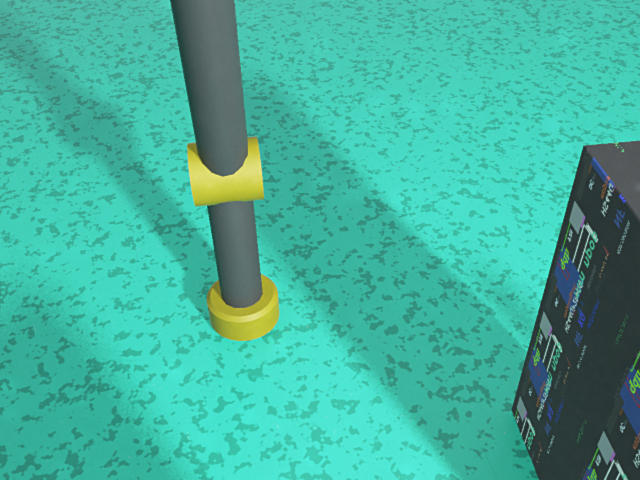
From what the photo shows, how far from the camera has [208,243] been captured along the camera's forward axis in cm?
80.7

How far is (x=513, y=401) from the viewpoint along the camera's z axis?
63.6 cm

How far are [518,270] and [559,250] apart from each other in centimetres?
27.6

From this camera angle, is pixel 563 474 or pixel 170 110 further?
pixel 170 110

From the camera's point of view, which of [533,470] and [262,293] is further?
[262,293]

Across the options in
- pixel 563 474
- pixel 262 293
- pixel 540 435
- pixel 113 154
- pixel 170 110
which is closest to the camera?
pixel 563 474

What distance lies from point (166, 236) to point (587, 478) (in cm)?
52.1

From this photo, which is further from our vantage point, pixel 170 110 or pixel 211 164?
pixel 170 110

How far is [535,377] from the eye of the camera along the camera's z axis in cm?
56.2

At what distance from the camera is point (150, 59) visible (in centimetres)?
115.4

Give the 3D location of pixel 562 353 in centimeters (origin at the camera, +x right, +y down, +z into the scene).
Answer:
(17.4, 8.2, 50.6)

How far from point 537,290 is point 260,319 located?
0.965 ft

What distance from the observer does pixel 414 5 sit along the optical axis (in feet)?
4.255

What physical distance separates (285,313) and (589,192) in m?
0.364

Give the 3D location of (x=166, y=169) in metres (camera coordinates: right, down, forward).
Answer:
(-0.201, -0.092, 0.918)

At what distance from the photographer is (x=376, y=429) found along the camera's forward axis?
616 mm

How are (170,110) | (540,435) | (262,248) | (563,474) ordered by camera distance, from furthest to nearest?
(170,110) > (262,248) > (540,435) > (563,474)

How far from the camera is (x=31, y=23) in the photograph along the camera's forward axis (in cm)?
126.8

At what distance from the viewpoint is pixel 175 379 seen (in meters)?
0.661

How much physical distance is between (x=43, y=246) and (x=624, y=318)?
25.04 inches

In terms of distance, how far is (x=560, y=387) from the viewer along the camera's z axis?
51.5 centimetres

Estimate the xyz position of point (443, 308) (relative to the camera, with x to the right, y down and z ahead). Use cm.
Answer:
(12.7, 7.1, 72.4)

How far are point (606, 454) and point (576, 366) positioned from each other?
0.199 feet
